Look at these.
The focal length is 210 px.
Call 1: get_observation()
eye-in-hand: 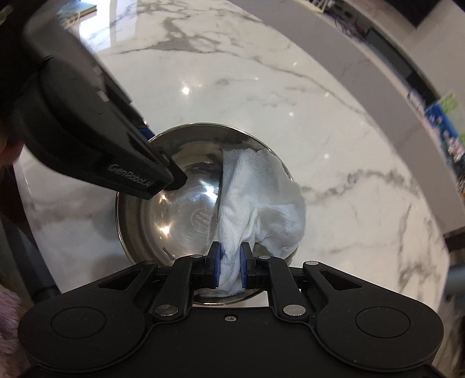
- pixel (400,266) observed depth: 0.261 meters
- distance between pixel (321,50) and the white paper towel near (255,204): 1.403 meters
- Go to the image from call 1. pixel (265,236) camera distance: 0.134 meters
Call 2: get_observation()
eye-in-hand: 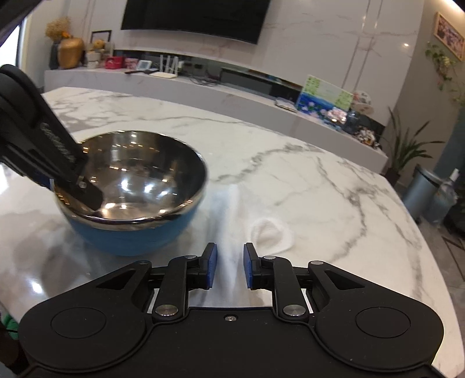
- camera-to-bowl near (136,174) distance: 0.201 meters
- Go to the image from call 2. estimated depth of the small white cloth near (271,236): 0.225 meters
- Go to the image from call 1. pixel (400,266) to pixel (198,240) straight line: 0.329 meters
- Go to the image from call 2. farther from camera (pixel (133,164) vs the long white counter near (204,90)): The long white counter near (204,90)
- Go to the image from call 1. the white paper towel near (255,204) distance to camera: 0.138 meters
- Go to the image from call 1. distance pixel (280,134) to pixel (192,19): 0.332 meters
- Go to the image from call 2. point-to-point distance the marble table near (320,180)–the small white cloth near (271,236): 0.208 meters
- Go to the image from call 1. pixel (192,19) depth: 0.338 meters
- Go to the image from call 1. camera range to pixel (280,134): 0.272 meters
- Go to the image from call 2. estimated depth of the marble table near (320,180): 0.379 meters
